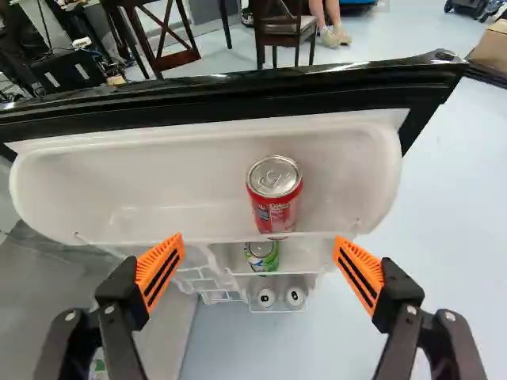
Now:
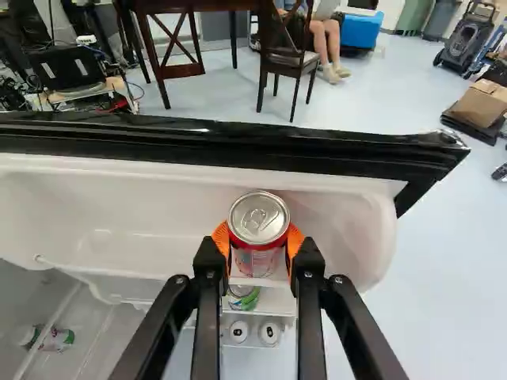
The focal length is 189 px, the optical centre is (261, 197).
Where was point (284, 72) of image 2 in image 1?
[282, 42]
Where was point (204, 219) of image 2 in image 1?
[218, 182]
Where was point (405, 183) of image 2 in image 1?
[408, 111]
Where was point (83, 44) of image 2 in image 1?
[80, 48]
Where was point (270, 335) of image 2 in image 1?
[295, 298]
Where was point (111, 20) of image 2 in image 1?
[101, 20]
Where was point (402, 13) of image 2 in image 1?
out of view
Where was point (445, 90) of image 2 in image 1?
[460, 37]
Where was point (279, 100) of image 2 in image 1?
hidden
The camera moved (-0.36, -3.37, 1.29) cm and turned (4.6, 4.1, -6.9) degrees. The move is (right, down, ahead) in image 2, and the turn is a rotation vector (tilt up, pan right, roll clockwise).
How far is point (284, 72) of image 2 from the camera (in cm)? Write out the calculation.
Same point in image 1: (282, 42)
Lens distortion: small
Corrected for the turn = (282, 42) rotated by (-4.6, -4.1, 6.9) degrees = (284, 70)
Shift in y = 70 − 72 = -2 px, too small to triangulate
Estimated depth ≈ 151.2 cm
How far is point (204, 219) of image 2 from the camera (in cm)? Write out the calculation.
Same point in image 1: (218, 182)
Lens distortion: small
Corrected for the turn = (218, 182) rotated by (-4.6, -4.1, 6.9) degrees = (205, 191)
Shift in y = 191 − 219 = -28 px
Pixels from centre = 191 − 197 = -6 px
Depth = (focal length × move down − pixels from centre × move ahead) ÷ shift = (189 × (-3.37) − (-6) × 1.29) ÷ (-28) = (-636.93 − (-7.74)) ÷ (-28) = -629.19 ÷ (-28) = 22.5 cm
